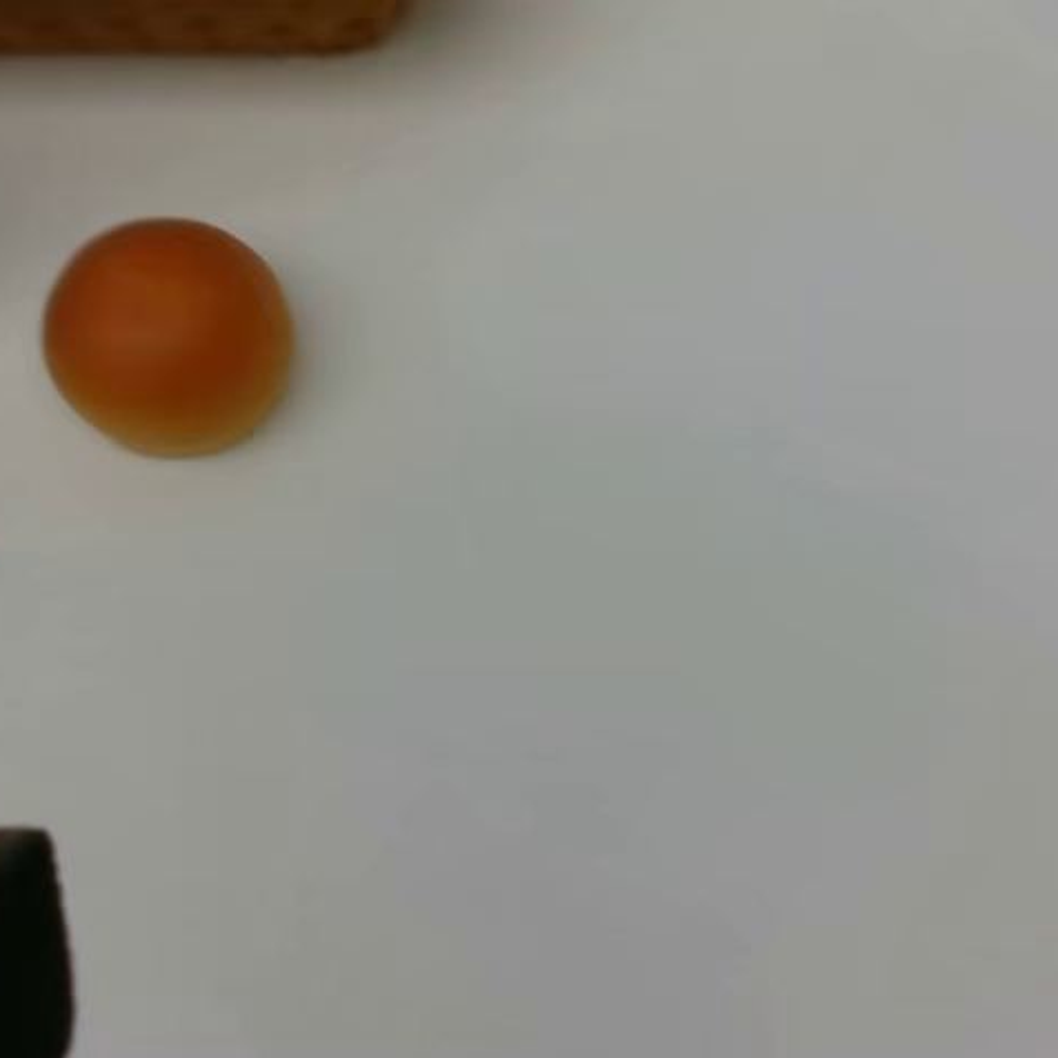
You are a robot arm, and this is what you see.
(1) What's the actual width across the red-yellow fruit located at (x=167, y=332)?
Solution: 6.4 cm
